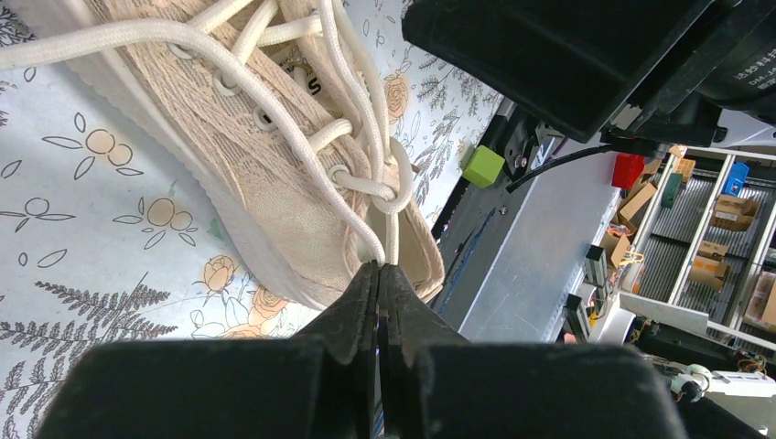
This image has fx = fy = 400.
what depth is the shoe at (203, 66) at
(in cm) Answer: 12.0
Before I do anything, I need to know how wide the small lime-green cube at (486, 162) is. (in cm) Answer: 2.9
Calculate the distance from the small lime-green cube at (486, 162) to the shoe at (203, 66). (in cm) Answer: 26.4
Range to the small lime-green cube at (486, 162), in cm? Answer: 34.3
